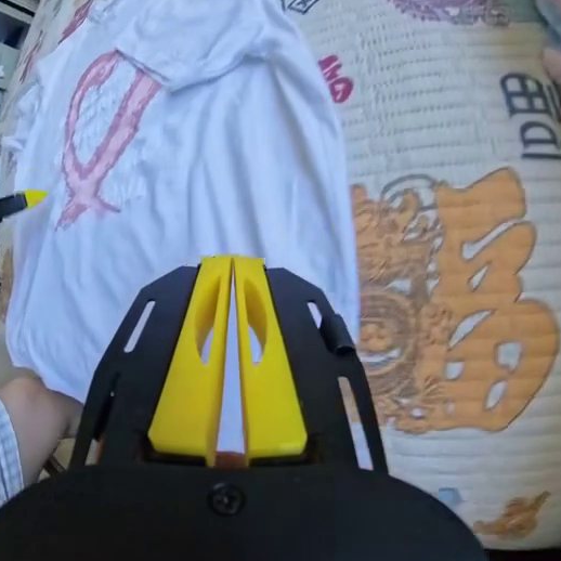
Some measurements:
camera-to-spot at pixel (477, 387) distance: 156 mm
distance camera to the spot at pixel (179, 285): 98 mm
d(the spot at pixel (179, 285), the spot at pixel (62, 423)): 557 mm
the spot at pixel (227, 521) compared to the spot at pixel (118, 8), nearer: The spot at pixel (227, 521)
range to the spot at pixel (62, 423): 431 mm
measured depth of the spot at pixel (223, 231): 221 mm
